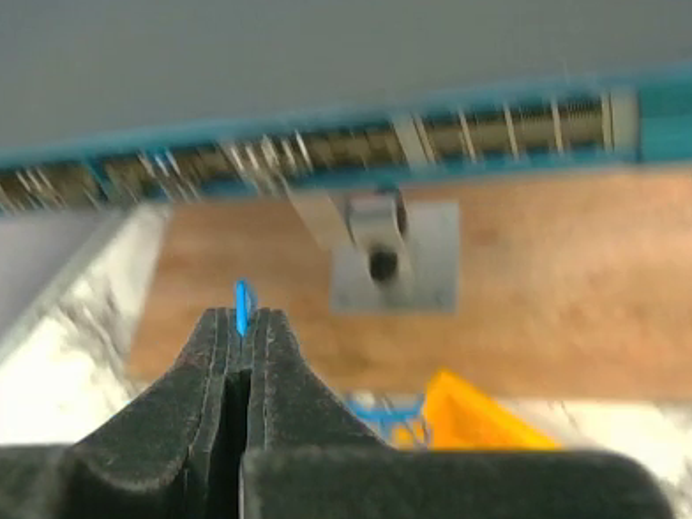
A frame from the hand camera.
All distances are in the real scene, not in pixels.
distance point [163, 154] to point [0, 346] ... 490mm
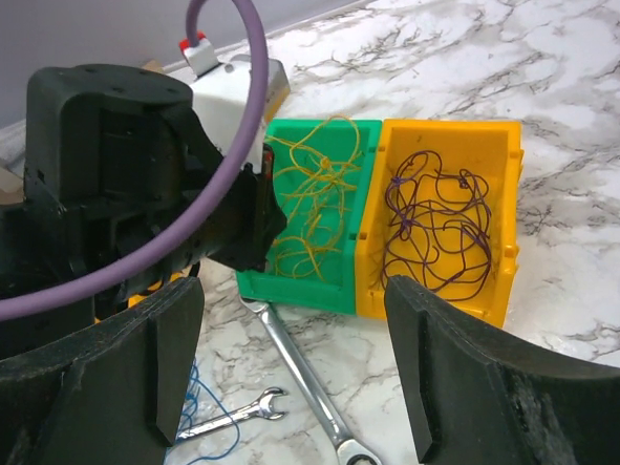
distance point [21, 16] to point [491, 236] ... 697mm
